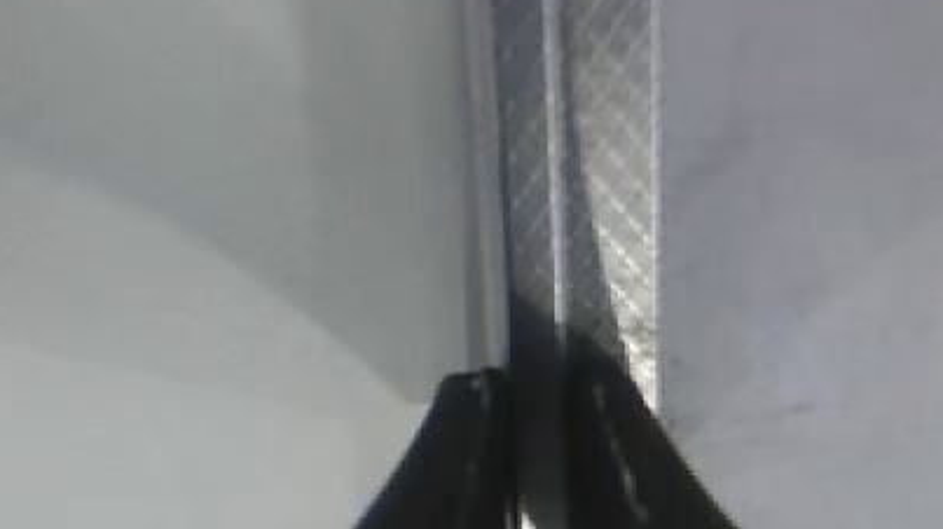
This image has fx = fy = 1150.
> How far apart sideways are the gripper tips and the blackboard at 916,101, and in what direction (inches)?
1.5 inches right
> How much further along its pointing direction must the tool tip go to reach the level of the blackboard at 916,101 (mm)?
10 millimetres
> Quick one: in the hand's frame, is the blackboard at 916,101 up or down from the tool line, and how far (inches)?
1.4 inches up
